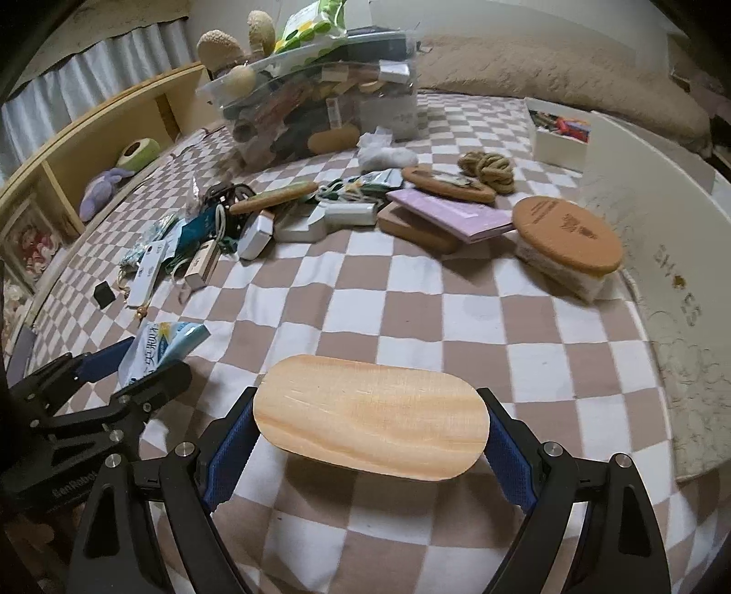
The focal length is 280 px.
Judging by eye, the oval wooden block at 371,413 is 3.6 in from the camera.
Out of the round cork-topped brush at 567,238 and the open white box at 557,140, closest to the camera is the round cork-topped brush.
In the depth comparison of the spot at pixel 548,242 and the spot at pixel 516,275, the closer one is the spot at pixel 548,242.
The distance separating the round cork-topped brush at 567,238 and the oval wooden block at 371,413 is roughly 7.0 in.
The distance between the camera and the purple booklet at 450,212 comes out to 7.8 in.
Checking the spot at pixel 221,226 against the spot at pixel 253,164, the farther from the camera turns out to be the spot at pixel 253,164.
From where the picture was taken, the spot at pixel 500,275 is about 7.5 in away.
